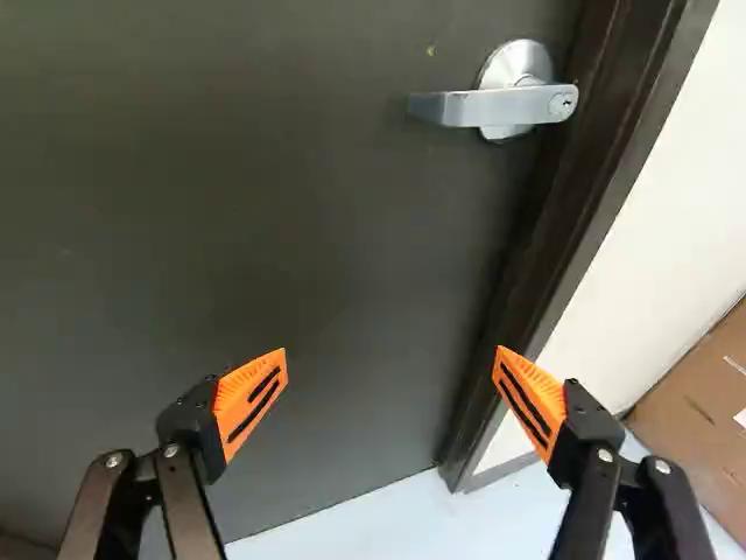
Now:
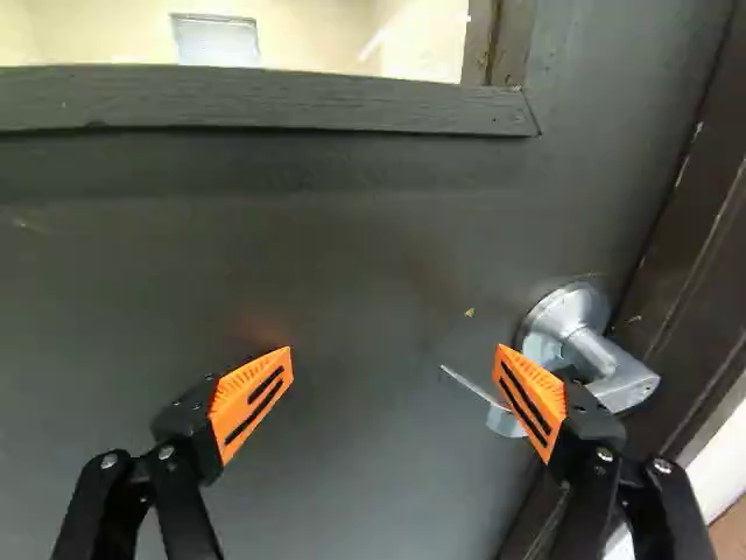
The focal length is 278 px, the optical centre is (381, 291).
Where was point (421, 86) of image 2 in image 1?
out of view
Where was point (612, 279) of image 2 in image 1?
[556, 41]
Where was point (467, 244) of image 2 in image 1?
out of view
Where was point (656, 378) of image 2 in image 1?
[576, 88]
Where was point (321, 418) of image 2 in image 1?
[311, 149]
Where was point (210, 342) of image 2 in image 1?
[217, 31]
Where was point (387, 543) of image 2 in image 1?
[374, 322]
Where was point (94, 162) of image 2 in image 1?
out of view
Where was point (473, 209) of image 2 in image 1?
out of view
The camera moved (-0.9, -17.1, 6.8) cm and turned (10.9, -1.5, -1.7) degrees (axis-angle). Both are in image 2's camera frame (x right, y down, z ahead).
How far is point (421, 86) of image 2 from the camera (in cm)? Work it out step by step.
Match in image 1: out of view, so can't triangulate
Depth by eye ≈ 11.9 cm
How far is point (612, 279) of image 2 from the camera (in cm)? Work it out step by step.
Match in image 1: (556, 41)
Lens distortion: too large to triangulate
Depth by eye ≈ 22.4 cm
